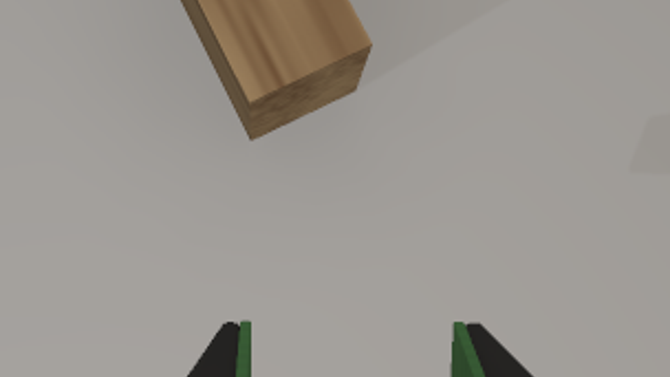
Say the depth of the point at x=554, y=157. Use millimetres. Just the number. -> 227
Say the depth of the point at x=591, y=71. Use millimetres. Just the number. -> 231
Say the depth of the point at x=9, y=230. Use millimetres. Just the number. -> 215
